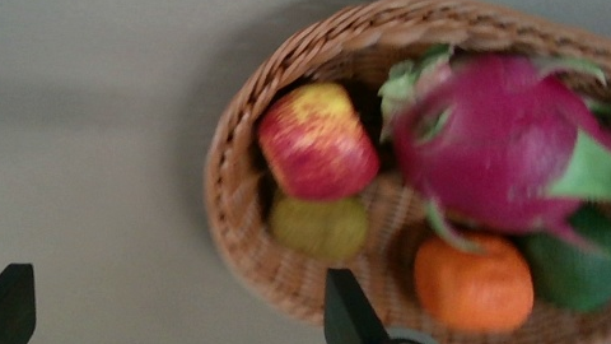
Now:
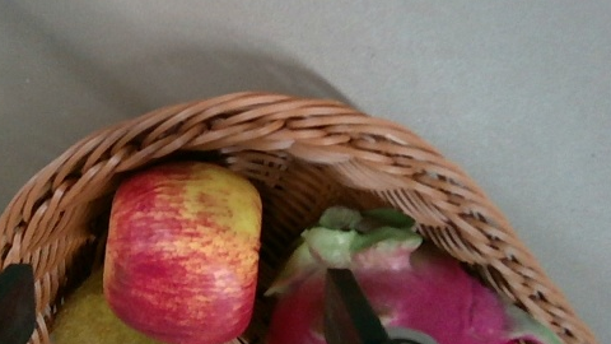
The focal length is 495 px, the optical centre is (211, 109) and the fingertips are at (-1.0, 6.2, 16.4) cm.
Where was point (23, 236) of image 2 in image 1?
[224, 186]
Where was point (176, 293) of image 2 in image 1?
[321, 165]
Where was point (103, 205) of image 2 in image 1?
[256, 147]
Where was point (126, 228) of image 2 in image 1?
[274, 148]
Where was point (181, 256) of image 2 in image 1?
[312, 143]
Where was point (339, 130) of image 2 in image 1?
[360, 21]
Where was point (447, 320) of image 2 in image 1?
[489, 90]
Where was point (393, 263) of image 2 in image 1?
[441, 76]
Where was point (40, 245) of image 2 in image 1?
[236, 188]
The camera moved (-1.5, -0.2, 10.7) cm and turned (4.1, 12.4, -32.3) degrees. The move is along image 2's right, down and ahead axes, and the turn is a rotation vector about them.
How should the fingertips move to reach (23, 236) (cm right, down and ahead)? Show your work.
In image 1: (224, 186)
Lens distortion: small
Corrected for the turn = (224, 186) rotated by (-4.1, -12.4, 32.3) degrees = (65, 188)
Parallax in y = 188 - 236 = -48 px
Pixels from centre = 188 - 109 = 79 px
Depth = (focal length · move down - pixels from centre · move ahead) / parallax = (495 · (-0.2) - 79 · 10.7) / (-48) = (-99 - 845.3) / (-48) = -944.3 / (-48) = 19.7 cm
Right of the camera = (x - centre x) · depth / focal length = (23 - 211) · 19.7 / 495 = -7.5 cm
Down from the camera = (y - centre y) · depth / focal length = (236 - 109) · 19.7 / 495 = 5.1 cm
From the fingertips = (right, down, depth) - fingertips = (-7.5, 5.1, 19.7) - (-1.0, 6.2, 16.4) = (-6.5, -1.1, 3.3) cm
Would closing now pinch that exact spot? no
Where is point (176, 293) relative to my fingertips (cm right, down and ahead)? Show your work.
In image 1: (321, 165)
Lens distortion: small
Corrected for the turn = (321, 165) rotated by (-4.1, -12.4, 32.3) degrees = (162, 219)
Parallax in y = 219 - 293 = -74 px
Pixels from centre = 219 - 109 = 110 px
Depth = (focal length · move down - pixels from centre · move ahead) / parallax = (495 · (-0.2) - 110 · 10.7) / (-74) = (-99 - 1177) / (-74) = -1276 / (-74) = 17.2 cm
Right of the camera = (x - centre x) · depth / focal length = (176 - 211) · 17.2 / 495 = -1.2 cm
Down from the camera = (y - centre y) · depth / focal length = (293 - 109) · 17.2 / 495 = 6.4 cm
From the fingertips = (right, down, depth) - fingertips = (-1.2, 6.4, 17.2) - (-1.0, 6.2, 16.4) = (-0.2, 0.2, 0.8) cm
Would closing now pinch that exact spot? maybe
